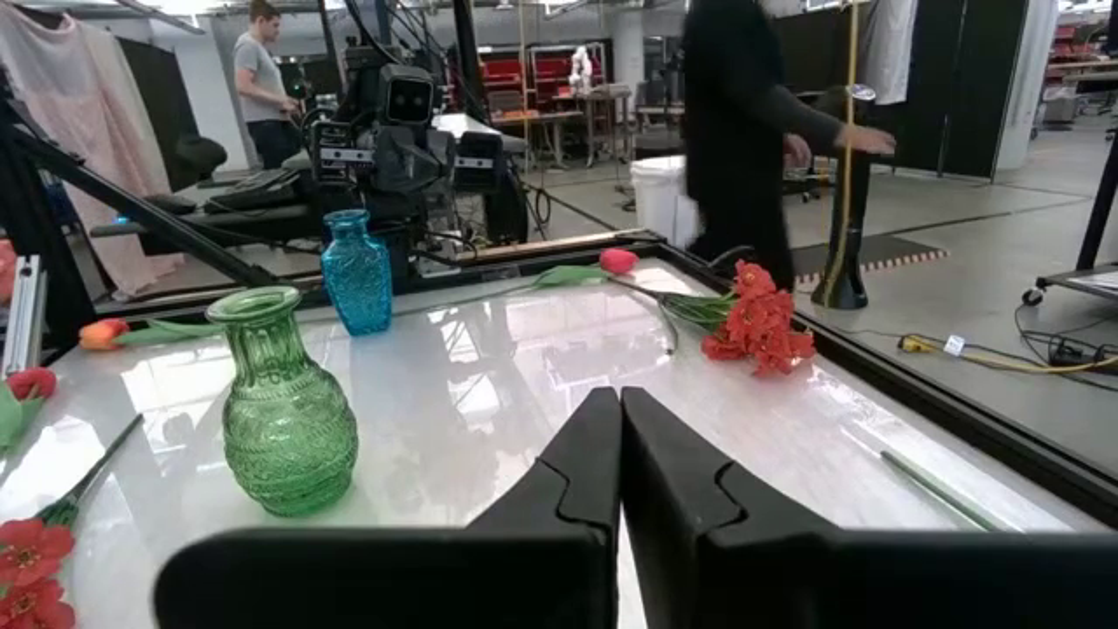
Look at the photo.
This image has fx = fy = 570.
If the small blue vase at pixel x=355, y=255 and the green vase at pixel x=289, y=421 swapped places, would the small blue vase at pixel x=355, y=255 end up farther from the camera than it is now? Answer: no
To crop the green vase at pixel x=289, y=421 out of the photo while keeping the small blue vase at pixel x=355, y=255, which edge should you trim from: bottom or top? Answer: bottom
Rebuilding this photo as paper cutout layers, should the small blue vase at pixel x=355, y=255 be placed behind the green vase at pixel x=289, y=421? Answer: yes
